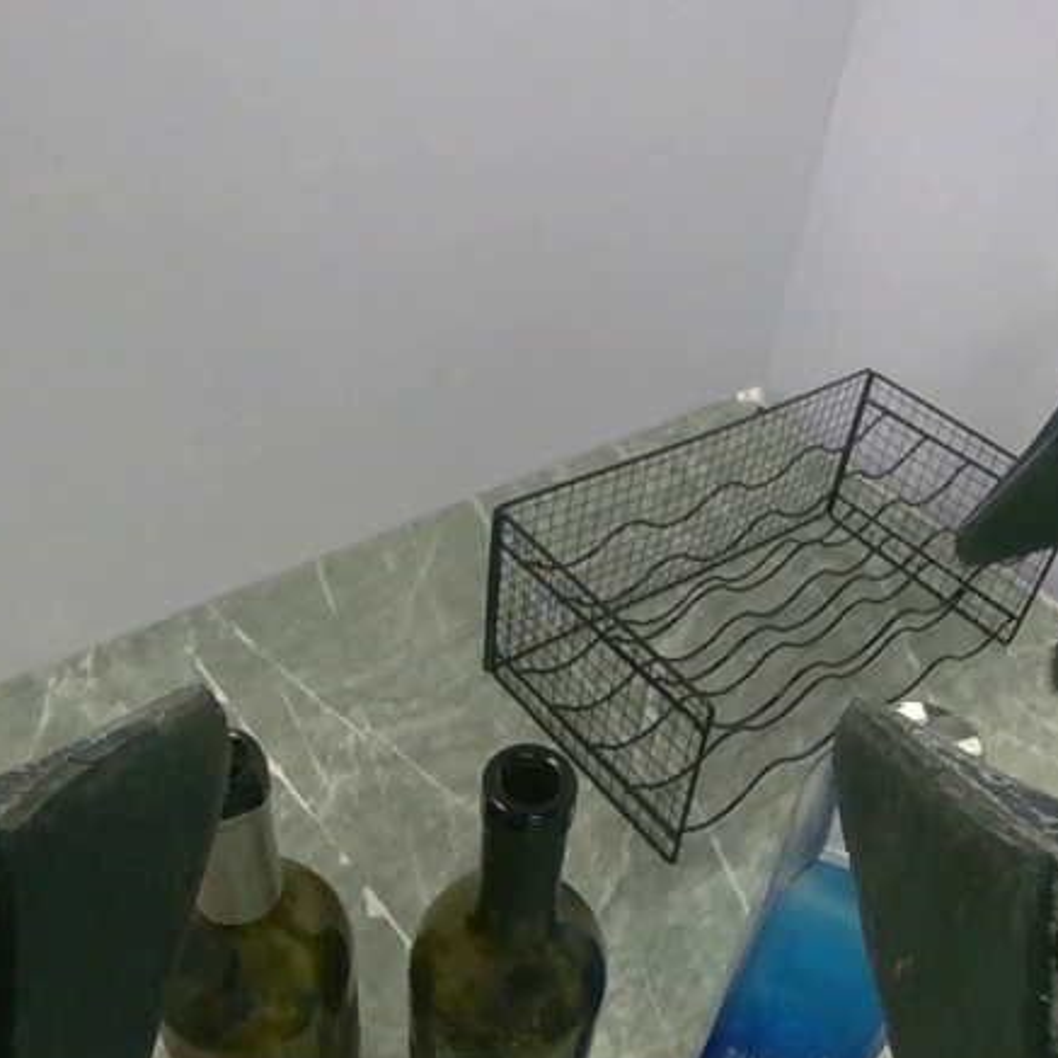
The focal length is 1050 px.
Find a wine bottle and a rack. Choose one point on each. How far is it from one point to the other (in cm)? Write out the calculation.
Wine bottle: pixel (509, 955), depth ≈ 35.9 cm
Rack: pixel (732, 587), depth ≈ 84.9 cm
Gap across the image ≈ 19.9 cm
Depth gap = 84.9 - 35.9 = 49.0 cm
Total distance = √(gap across the image² + depth gap²) = √(19.9² + 49.0²) = 52.9 cm
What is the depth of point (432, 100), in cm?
67.4
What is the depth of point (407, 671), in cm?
74.0
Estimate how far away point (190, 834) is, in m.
0.134
